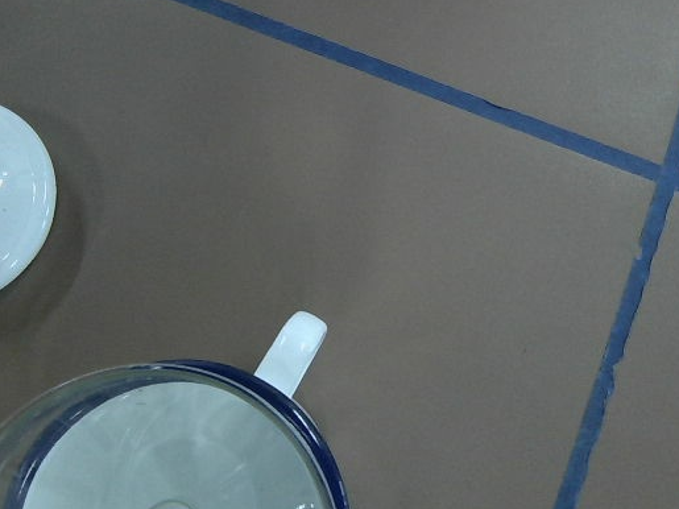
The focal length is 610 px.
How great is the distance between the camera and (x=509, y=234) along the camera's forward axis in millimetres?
308

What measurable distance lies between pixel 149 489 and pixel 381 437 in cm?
10.6

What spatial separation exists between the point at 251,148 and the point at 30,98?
4.75 inches

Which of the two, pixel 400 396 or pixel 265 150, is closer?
pixel 400 396

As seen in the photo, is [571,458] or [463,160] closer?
[571,458]

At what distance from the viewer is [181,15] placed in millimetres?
330

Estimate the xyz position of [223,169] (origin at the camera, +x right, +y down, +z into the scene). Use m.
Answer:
(-0.060, -0.044, 0.314)

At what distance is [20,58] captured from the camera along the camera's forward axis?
0.325m

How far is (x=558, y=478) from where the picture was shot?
0.287 meters

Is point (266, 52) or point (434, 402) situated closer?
point (434, 402)

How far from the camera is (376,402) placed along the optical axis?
293 millimetres

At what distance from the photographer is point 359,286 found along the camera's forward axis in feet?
0.994

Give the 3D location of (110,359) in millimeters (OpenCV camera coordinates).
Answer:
(-110, 50, 296)

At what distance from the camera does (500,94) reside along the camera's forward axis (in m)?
0.322

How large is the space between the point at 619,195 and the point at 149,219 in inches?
9.39

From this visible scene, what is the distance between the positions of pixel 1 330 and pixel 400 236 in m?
0.200

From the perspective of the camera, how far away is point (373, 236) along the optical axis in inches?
12.11

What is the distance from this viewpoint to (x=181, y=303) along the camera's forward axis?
301mm

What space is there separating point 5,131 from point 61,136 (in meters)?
0.026

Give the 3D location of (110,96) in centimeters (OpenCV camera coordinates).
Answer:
(-12.1, -8.3, 32.1)
